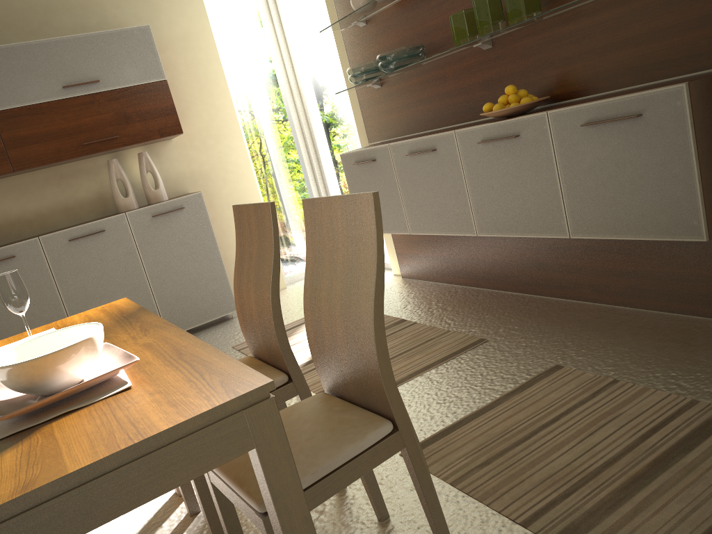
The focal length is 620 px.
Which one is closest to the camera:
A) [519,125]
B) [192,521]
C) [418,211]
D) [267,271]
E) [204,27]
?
[267,271]

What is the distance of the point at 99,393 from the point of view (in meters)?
1.23

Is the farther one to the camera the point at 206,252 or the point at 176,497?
the point at 206,252

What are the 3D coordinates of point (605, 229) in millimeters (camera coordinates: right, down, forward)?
(1044, -158, 2575)

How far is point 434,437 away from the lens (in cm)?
231

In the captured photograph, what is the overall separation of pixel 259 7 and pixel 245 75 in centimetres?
59

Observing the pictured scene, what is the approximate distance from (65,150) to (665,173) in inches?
144

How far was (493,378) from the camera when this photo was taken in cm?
267

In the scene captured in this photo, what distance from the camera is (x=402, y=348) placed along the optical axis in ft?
10.8

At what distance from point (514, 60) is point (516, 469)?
2.07 metres

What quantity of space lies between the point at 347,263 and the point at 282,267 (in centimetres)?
399

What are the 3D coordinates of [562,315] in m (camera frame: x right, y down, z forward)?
(1.06, 0.25, 3.17)

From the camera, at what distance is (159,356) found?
1.40m

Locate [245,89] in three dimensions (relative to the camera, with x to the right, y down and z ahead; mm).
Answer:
(-938, -1512, 5249)

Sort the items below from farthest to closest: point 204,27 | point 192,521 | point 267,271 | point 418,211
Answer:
point 204,27 > point 418,211 > point 192,521 > point 267,271

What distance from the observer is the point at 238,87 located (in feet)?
17.1

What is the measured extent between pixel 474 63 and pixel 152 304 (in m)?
2.80

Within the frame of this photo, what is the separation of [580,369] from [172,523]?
1.69 m

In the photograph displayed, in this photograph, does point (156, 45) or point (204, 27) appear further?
point (204, 27)

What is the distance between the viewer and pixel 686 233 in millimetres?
2280

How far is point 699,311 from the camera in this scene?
8.92ft

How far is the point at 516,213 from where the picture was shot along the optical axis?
2986 millimetres

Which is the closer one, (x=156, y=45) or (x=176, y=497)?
(x=176, y=497)
